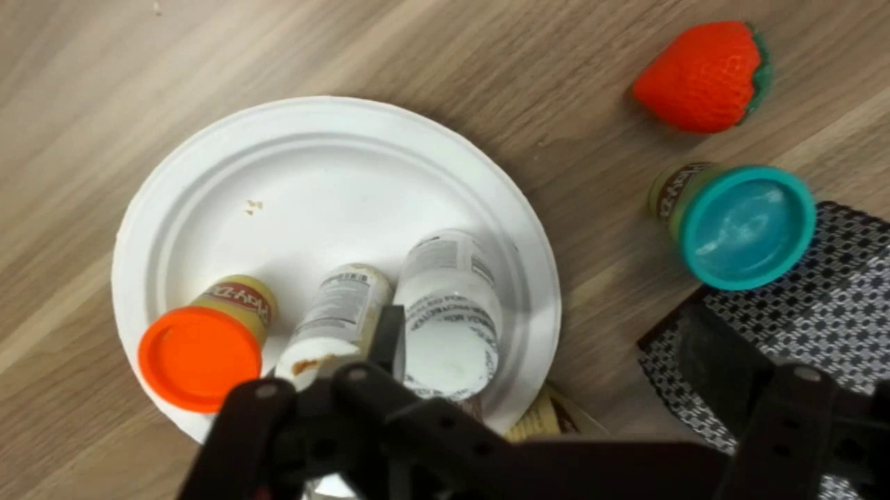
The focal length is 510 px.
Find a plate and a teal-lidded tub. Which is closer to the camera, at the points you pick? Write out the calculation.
Plate: at (333, 188), depth ~ 24.8 cm
Teal-lidded tub: at (738, 226), depth ~ 20.5 cm
Depths: 20.5 < 24.8
Closer to the camera: teal-lidded tub
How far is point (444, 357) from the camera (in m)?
0.185
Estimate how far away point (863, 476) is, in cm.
11.2
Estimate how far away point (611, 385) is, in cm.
29.4
